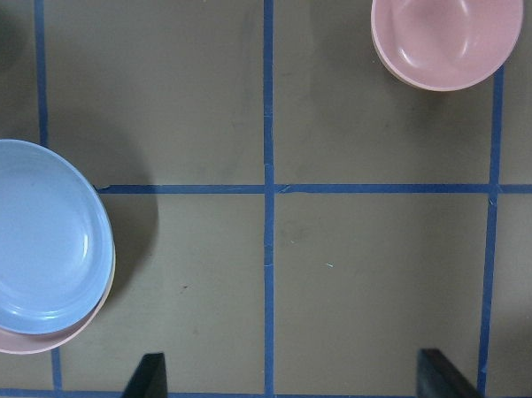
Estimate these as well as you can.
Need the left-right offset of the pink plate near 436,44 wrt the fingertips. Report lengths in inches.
6.7 in to the right
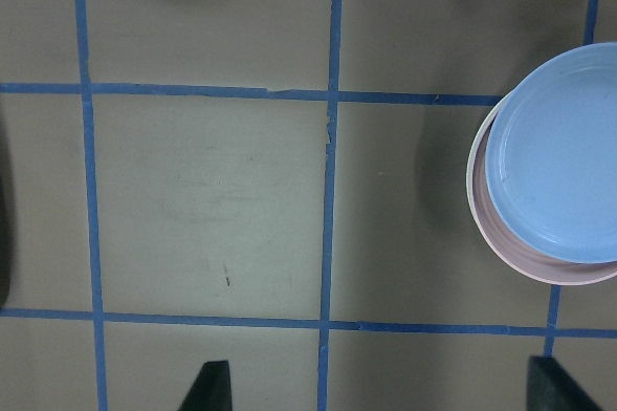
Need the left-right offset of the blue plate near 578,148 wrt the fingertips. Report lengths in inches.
8.7 in to the right
